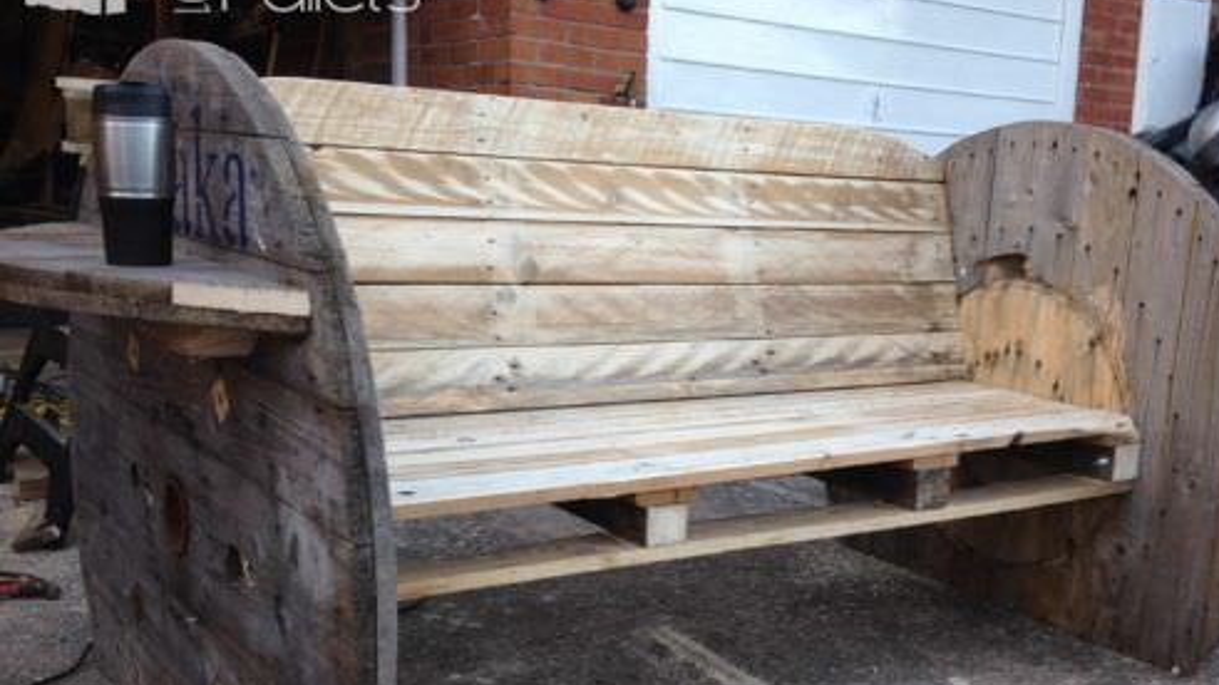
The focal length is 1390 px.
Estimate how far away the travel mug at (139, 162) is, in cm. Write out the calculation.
Endpoints: (130, 80), (136, 267)
Physical span ≈ 27.0 cm
Span in pixels = √((136 - 130)² + (267 - 80)²) = 187 px
Distance from the camera = focal length × physical span / span in pixels = 1390 × 27.0 / 187 = 200.7 cm
